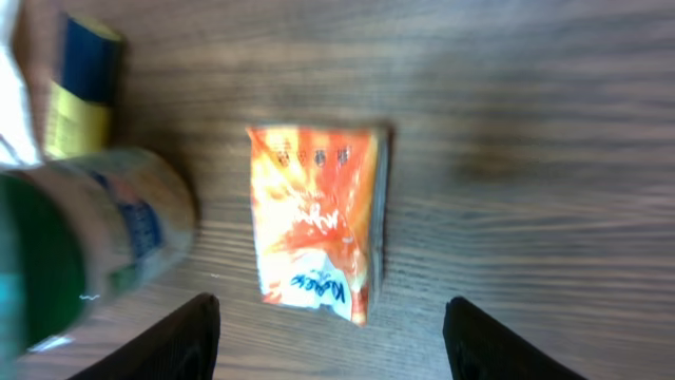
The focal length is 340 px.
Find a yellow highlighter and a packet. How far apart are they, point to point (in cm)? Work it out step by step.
Yellow highlighter: pixel (82, 90), depth: about 15.9 cm
Packet: pixel (317, 167), depth: about 12.0 cm
Offset across the image: about 11.9 cm
Depth offset = 15.9 - 12.0 = 3.9 cm
Straight-line distance = sqrt(offset across the image^2 + depth offset^2) = sqrt(11.9^2 + 3.9^2) = 12.5 cm
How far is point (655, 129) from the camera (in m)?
0.110
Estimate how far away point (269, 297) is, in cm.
14.3
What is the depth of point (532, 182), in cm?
12.5
